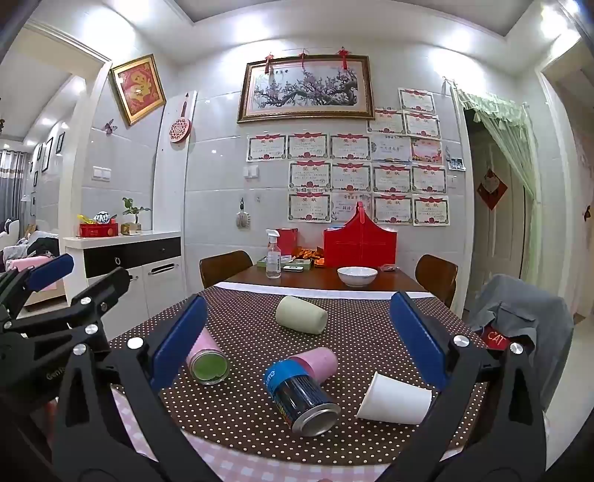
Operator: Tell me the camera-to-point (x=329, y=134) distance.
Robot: Approximately 4.7 ft.
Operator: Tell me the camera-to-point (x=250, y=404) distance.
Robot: Approximately 0.9 ft.
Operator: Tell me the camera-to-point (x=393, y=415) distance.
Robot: Approximately 0.6 ft.
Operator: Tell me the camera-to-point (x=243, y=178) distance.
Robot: Approximately 5.1 ft.
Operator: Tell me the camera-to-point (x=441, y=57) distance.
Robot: Approximately 4.0 ft.
